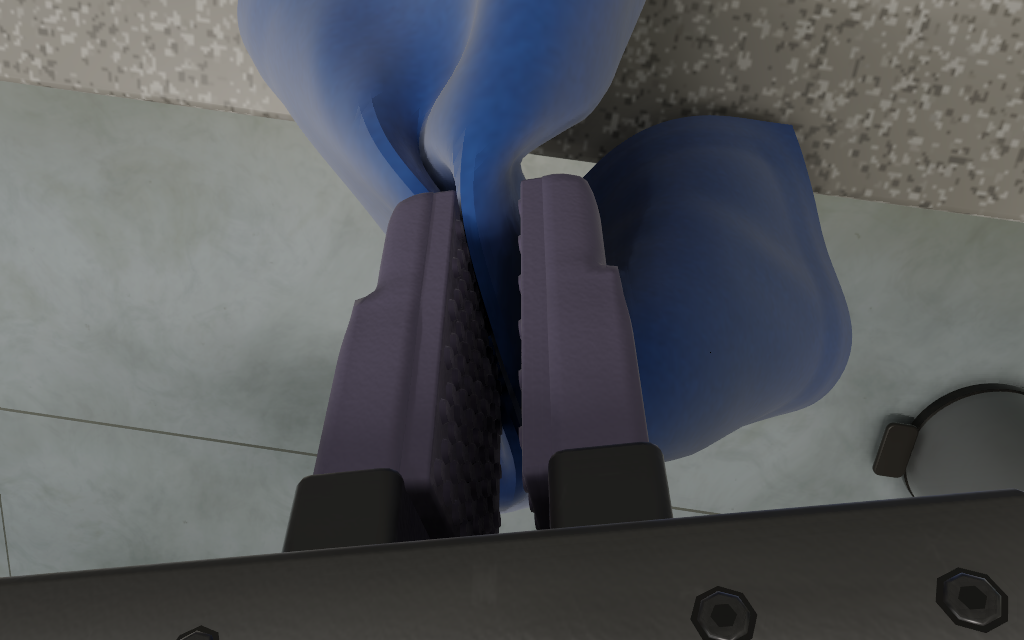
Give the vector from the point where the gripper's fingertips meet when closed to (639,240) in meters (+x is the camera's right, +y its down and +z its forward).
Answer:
(0.031, -0.012, 0.059)

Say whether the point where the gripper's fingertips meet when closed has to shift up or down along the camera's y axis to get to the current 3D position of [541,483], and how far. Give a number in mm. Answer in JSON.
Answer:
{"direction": "down", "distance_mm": 25}

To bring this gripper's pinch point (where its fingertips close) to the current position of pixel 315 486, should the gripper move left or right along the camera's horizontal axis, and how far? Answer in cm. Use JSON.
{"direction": "left", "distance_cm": 2.0}

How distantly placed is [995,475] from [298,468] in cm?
108.7

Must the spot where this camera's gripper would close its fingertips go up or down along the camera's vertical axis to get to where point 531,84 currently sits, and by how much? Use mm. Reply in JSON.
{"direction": "up", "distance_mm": 28}

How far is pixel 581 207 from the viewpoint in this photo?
4.30 inches

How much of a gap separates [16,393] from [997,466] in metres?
1.566

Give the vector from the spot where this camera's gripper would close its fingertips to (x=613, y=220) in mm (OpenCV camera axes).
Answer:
(28, -19, 81)

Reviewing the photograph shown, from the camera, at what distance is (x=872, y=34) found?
247mm

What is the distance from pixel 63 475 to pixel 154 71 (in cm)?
141.1

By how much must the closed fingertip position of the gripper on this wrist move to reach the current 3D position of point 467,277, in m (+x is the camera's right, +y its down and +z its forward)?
(-0.006, 0.001, -0.015)

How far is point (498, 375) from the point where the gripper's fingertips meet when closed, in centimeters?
1.7

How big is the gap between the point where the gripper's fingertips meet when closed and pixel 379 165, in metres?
0.029

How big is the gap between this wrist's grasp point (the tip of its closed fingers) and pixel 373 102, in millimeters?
39

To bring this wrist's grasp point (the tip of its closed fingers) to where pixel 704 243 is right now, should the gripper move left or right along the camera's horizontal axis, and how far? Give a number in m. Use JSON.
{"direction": "right", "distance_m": 0.046}

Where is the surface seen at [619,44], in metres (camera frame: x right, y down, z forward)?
(0.020, -0.051, 0.147)

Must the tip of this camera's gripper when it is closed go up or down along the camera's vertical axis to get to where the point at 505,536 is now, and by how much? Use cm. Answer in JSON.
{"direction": "down", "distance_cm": 2.6}

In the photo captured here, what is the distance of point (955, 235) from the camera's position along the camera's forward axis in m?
1.168

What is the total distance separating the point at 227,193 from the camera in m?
1.224

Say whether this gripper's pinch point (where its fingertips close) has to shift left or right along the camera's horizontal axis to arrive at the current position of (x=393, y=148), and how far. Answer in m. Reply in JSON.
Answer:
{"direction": "left", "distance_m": 0.020}
